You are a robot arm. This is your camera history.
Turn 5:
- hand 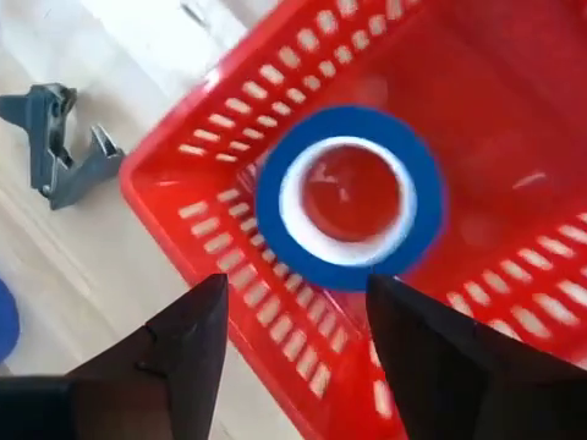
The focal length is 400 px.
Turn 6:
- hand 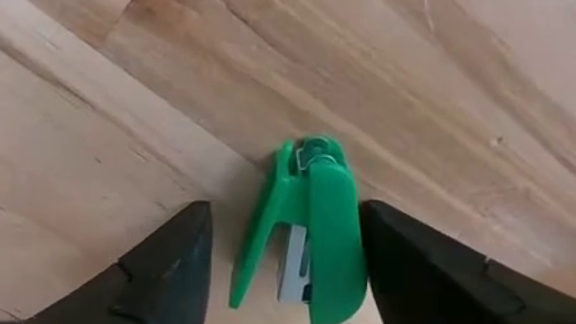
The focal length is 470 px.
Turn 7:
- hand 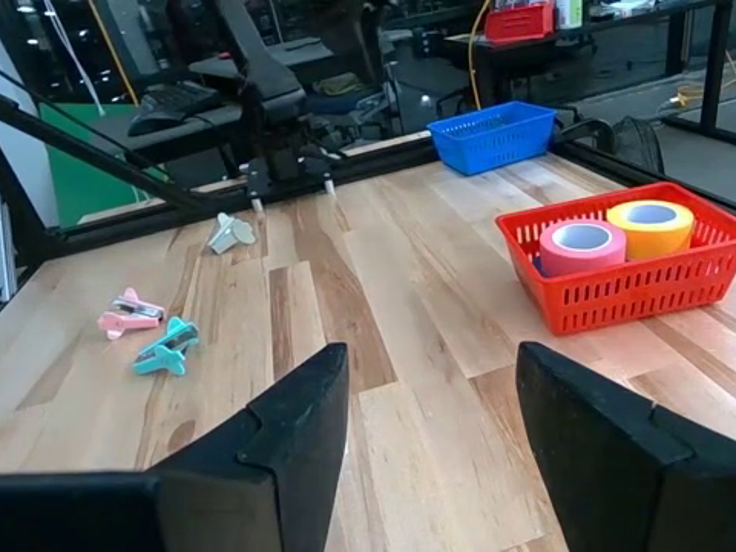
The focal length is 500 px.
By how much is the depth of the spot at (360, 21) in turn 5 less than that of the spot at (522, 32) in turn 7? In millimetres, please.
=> 2221 millimeters
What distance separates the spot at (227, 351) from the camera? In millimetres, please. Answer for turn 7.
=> 427 millimeters
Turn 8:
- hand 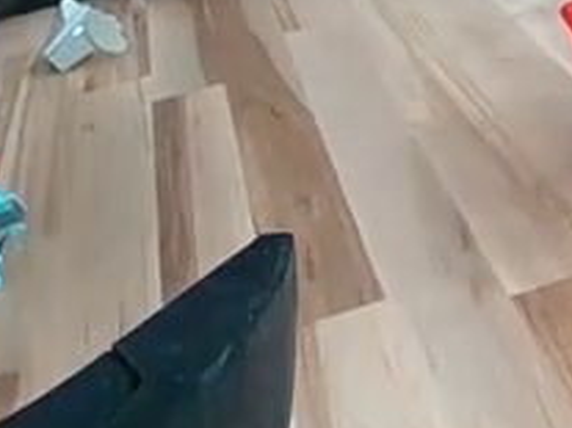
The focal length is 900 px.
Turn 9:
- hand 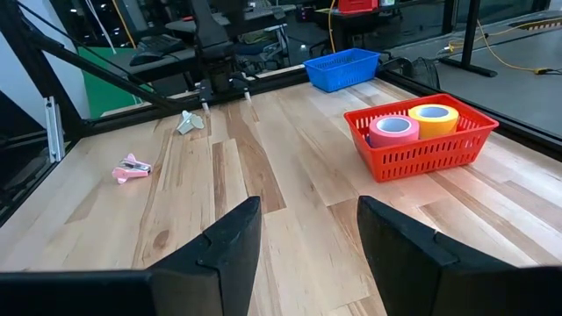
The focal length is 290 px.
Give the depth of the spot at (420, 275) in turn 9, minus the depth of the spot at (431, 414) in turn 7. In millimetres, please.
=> -249 millimeters
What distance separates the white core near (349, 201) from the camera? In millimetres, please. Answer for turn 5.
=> 153 millimeters
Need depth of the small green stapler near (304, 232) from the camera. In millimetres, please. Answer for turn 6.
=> 96 millimeters
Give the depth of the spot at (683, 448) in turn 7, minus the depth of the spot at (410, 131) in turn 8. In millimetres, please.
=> -391 millimeters
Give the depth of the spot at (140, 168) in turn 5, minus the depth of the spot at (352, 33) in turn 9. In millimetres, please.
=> -3069 millimeters
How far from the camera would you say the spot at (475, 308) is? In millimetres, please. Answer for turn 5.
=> 139 millimeters
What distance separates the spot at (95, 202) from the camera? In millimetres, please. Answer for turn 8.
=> 464 millimeters
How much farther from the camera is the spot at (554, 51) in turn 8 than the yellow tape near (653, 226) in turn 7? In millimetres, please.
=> 133 millimeters
